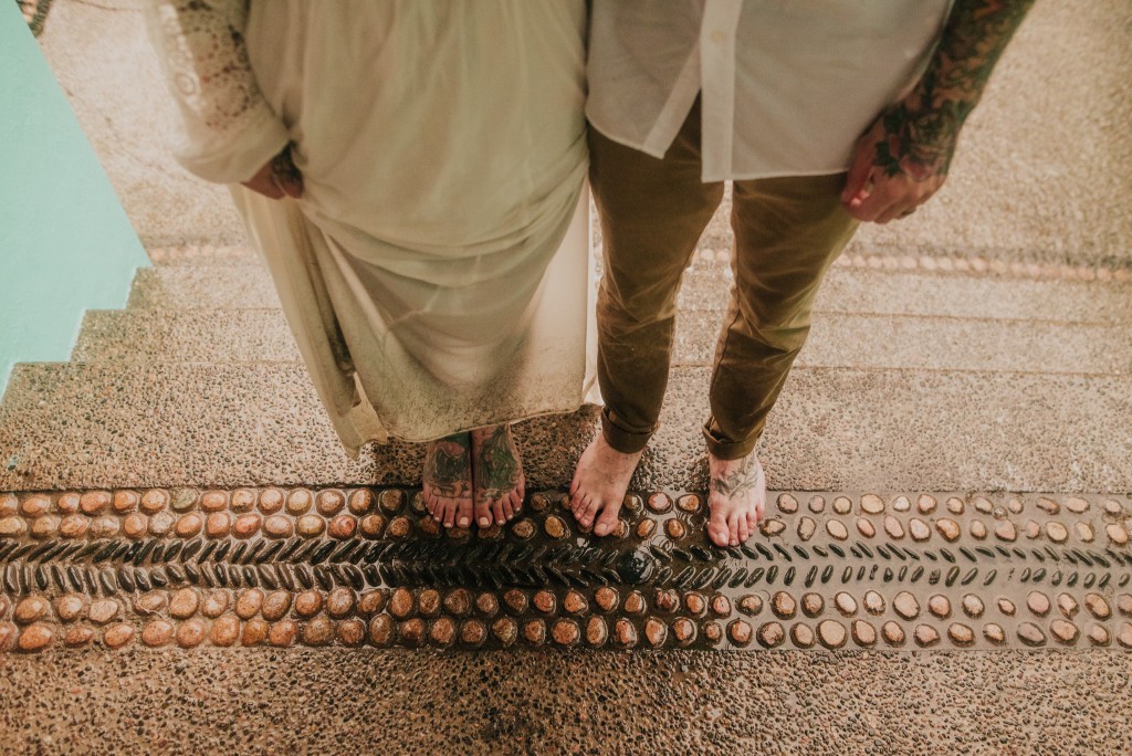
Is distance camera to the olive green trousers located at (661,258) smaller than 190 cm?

Yes

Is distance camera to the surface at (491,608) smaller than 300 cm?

Yes

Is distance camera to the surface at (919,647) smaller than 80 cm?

No

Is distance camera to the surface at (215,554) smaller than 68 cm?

No

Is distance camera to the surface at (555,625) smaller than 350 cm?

Yes

